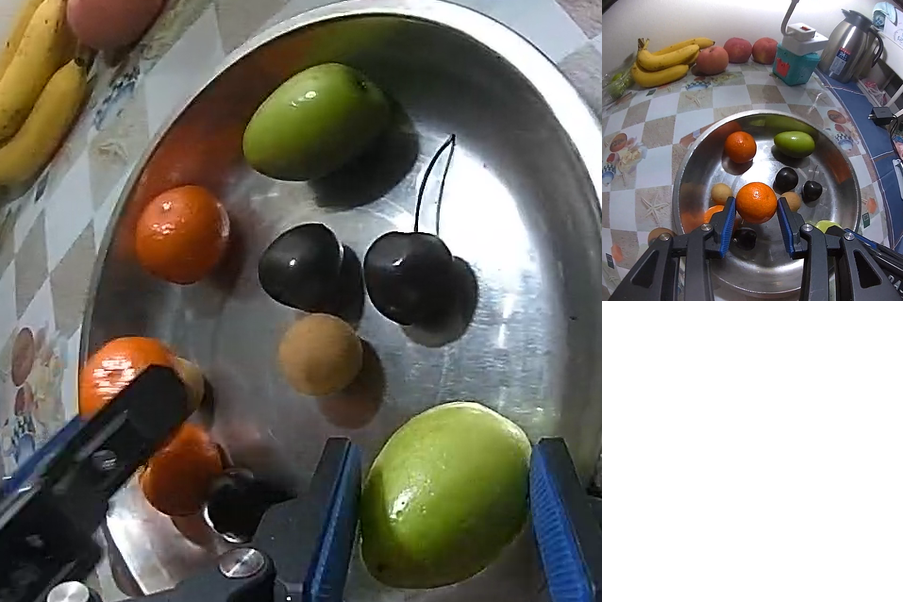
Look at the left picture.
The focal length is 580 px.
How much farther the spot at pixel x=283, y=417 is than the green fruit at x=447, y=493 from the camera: 106 millimeters.
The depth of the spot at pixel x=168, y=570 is 213 millimeters.
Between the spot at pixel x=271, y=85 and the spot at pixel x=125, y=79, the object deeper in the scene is the spot at pixel x=125, y=79.
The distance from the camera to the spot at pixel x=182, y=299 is 264 millimeters.
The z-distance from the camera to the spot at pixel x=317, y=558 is 79 millimeters.
